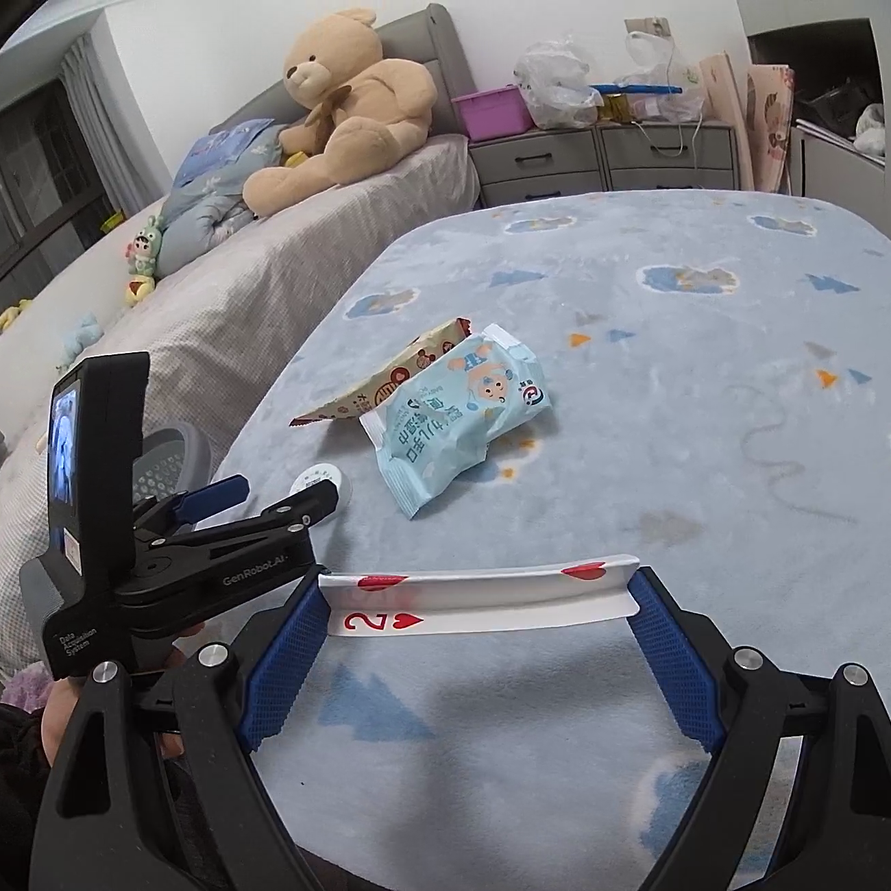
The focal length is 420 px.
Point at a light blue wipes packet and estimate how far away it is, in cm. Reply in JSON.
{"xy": [437, 425], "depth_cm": 20.9}
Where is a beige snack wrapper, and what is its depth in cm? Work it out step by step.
Location: (452, 332)
Edge pixels: (323, 420), (469, 324)
Apparent span = √((469 - 323)² + (420 - 324)²) = 175 px
Actual span ≈ 10.7 cm
Depth = focal length · actual span / apparent span = 420 · 10.7 / 175 = 25.7 cm
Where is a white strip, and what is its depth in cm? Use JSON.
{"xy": [376, 604], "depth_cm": 10.4}
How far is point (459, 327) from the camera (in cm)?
24.1
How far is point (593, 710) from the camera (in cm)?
13.1
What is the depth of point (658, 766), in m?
0.109
